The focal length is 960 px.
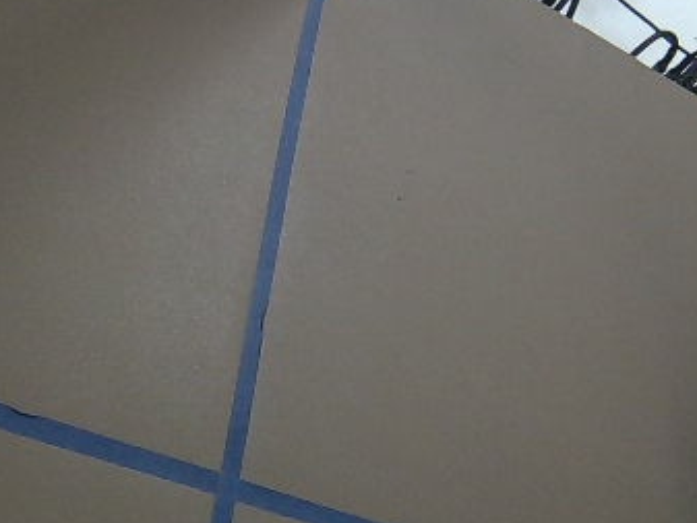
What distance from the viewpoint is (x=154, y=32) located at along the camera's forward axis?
491 millimetres

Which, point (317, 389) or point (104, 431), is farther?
point (317, 389)

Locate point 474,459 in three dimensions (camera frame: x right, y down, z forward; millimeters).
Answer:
(65, 103, 507)

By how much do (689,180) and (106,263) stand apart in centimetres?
45.6

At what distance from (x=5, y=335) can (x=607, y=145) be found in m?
0.437

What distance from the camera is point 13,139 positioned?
1.397 ft

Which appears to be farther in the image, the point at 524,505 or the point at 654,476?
the point at 654,476

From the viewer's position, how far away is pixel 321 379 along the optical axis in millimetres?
472

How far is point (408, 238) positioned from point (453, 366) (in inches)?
2.94

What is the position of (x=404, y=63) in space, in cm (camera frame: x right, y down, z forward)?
(3.4, -12.1, 58.6)

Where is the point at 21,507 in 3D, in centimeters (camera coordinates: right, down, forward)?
(-12.8, 9.6, 37.2)

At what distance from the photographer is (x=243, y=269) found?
469mm

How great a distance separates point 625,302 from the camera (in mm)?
621

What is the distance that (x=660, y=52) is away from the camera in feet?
3.031

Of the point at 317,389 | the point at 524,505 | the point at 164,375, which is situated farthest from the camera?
the point at 524,505

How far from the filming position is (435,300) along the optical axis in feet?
1.745

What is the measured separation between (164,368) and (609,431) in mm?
278

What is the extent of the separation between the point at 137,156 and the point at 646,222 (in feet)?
1.199

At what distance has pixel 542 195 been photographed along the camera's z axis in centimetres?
61.4

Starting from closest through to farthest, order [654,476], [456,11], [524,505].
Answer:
[524,505] < [654,476] < [456,11]

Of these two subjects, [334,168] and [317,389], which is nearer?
[317,389]

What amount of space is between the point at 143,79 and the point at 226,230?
0.088 metres

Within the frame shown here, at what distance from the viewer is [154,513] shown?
15.80 inches
